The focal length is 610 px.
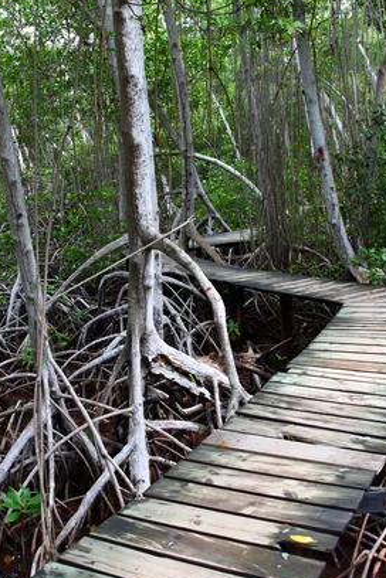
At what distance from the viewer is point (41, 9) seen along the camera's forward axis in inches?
249

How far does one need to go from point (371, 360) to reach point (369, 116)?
2.36 metres

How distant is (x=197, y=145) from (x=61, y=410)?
23.9ft

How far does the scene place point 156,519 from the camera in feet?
5.75

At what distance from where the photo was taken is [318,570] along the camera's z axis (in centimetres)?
150

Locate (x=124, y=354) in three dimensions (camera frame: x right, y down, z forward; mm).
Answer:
(-345, 330, 3082)

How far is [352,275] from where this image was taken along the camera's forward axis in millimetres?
4603

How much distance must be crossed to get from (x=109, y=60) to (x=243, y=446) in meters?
4.27

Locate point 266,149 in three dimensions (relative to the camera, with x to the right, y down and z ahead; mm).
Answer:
(580, -1110, 4819)

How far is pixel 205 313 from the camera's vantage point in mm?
4997

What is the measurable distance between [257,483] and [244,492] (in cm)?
6

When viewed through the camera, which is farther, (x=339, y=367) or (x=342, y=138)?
(x=342, y=138)

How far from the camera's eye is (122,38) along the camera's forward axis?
2.68 meters

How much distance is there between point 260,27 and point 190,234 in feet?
6.40

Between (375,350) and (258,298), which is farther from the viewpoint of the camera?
(258,298)

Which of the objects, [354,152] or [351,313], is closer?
[351,313]

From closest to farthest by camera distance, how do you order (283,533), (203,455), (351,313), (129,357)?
(283,533)
(203,455)
(129,357)
(351,313)

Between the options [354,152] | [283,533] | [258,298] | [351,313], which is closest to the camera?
[283,533]

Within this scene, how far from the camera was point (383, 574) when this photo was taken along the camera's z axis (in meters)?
2.38

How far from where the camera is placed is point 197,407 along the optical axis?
3150 mm

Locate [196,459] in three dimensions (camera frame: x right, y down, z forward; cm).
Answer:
(1, 58, 209)

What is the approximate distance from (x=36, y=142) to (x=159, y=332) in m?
1.97

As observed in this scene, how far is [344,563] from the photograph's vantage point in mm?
2479
